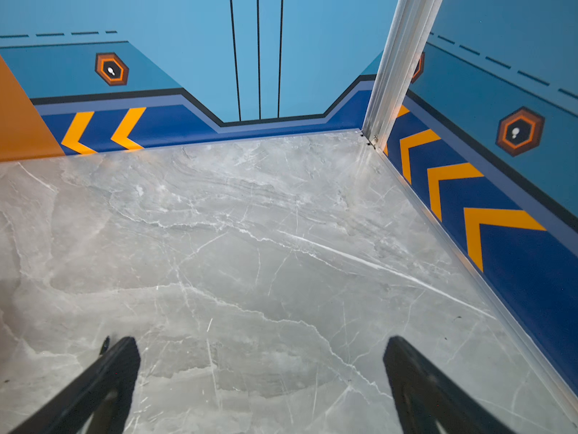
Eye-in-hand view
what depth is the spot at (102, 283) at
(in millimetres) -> Depth: 244 millimetres.
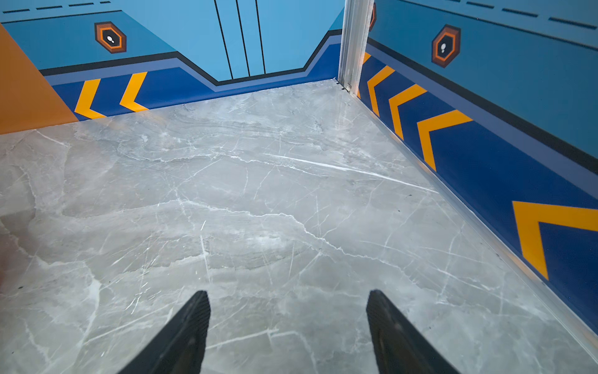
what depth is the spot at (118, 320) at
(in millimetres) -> Depth: 177 millimetres.
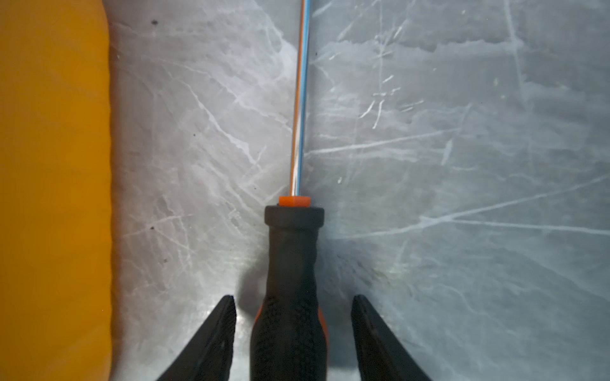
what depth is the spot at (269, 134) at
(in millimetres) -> Depth: 103 millimetres.
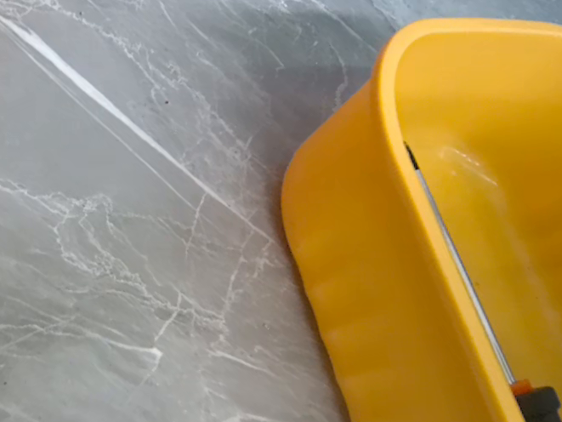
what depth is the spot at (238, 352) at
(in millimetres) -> Depth: 210 millimetres.
